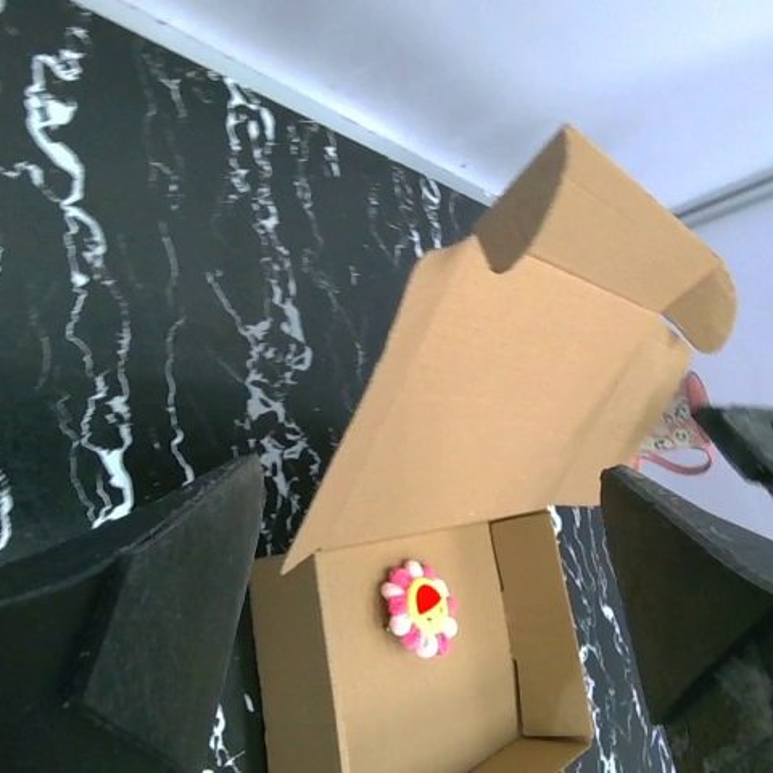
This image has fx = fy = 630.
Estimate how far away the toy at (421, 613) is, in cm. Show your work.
Real size ≈ 6.6 cm
Edge pixels: (413, 560), (428, 657)
Size in pixels = √((428 − 413)² + (657 − 560)²) = 98 px
Depth = focal length × real size / size in pixels = 630 × 6.6 / 98 = 42.4 cm
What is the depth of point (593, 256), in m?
0.34
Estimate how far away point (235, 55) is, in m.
0.45
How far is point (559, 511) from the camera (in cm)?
66.6
